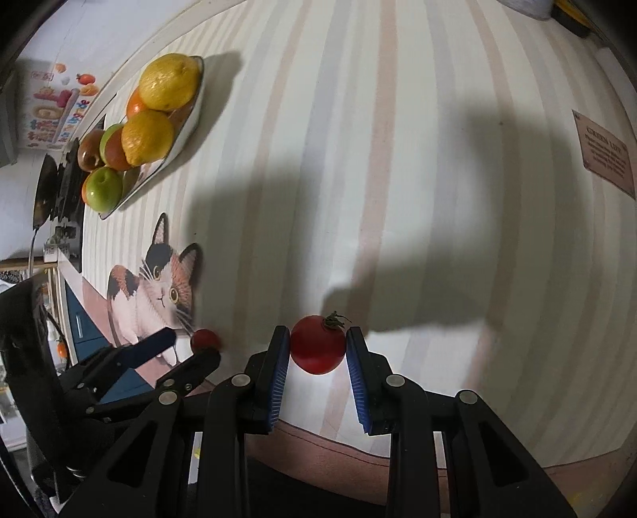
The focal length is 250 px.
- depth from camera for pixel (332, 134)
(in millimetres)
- About 143 mm from the camera.
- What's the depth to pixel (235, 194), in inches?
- About 6.9 in from the camera.
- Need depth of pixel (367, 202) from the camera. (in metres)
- The camera is 0.138 m from pixel (367, 202).
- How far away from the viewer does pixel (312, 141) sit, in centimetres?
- 14.9 cm from the camera.
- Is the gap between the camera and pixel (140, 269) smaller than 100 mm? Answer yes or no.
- no
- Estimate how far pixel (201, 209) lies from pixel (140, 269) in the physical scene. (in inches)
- ~5.3 in
